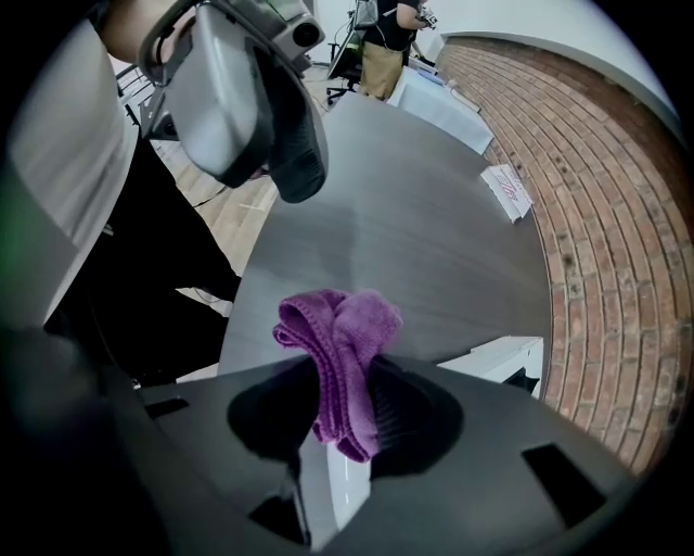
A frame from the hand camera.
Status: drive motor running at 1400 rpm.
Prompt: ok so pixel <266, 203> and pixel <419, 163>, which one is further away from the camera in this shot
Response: Pixel <266, 203> is the farther one.

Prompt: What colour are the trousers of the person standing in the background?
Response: The trousers are tan.

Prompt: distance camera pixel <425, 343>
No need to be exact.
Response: Its depth is about 0.20 metres.

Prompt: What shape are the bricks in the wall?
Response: Rectangular

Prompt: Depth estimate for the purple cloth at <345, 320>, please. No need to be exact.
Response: It's about 0.10 metres away.

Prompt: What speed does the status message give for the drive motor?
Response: The drive motor is running at 1400 rpm.

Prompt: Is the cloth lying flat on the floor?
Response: No, it's held in the gripper.

